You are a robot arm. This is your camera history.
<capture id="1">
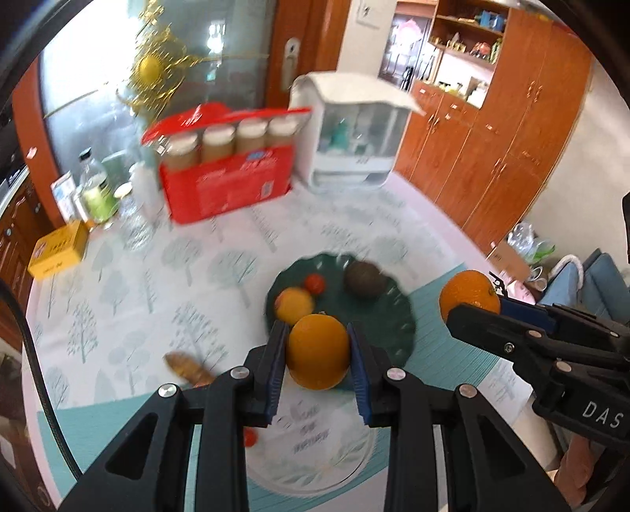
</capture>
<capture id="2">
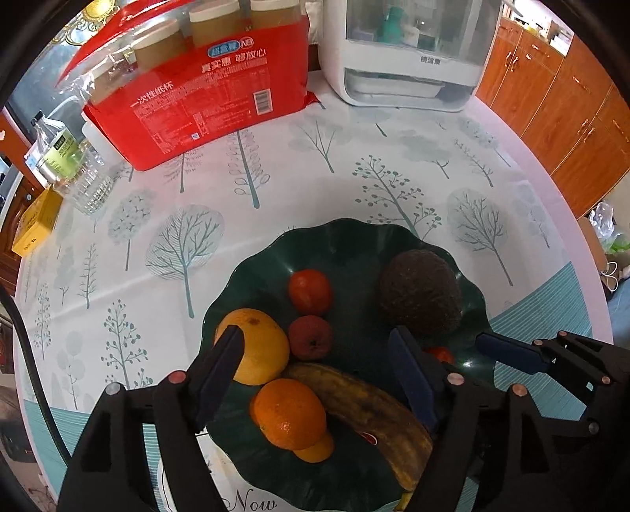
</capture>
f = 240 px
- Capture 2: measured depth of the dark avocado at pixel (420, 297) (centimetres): 14.5
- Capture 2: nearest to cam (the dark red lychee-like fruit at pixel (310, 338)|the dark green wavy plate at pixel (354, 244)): dark red lychee-like fruit
